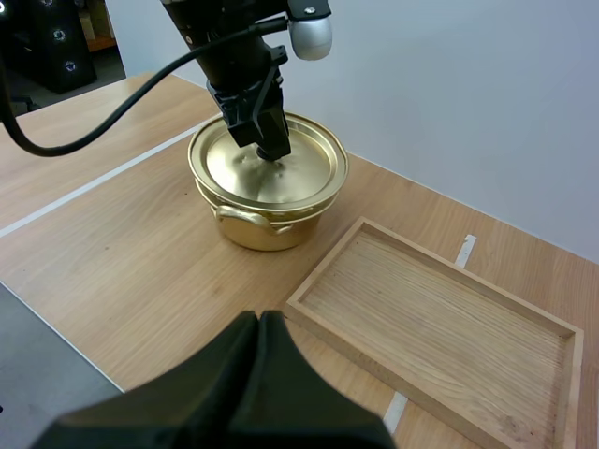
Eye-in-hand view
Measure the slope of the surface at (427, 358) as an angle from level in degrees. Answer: 0 degrees.
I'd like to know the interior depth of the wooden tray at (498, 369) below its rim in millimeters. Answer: 15 mm.
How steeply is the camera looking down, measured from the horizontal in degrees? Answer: 45 degrees.
